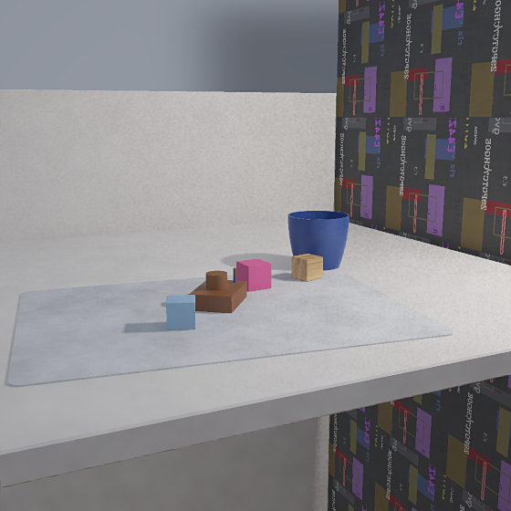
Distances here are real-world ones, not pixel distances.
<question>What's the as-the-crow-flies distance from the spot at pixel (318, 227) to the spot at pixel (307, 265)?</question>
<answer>3 inches.</answer>
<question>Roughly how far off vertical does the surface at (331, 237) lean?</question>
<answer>6 degrees.</answer>
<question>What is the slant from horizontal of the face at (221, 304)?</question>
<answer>90 degrees.</answer>
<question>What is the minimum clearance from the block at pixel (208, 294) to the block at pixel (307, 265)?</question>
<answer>4 inches.</answer>
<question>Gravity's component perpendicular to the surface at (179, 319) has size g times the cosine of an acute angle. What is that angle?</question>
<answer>90 degrees.</answer>
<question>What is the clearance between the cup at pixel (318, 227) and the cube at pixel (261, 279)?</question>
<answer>4 inches.</answer>
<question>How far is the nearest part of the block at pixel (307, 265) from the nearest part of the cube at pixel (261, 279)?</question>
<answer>2 inches.</answer>
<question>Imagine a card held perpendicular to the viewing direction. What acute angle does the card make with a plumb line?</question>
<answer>12 degrees.</answer>
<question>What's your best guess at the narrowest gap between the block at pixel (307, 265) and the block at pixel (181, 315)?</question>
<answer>9 inches.</answer>
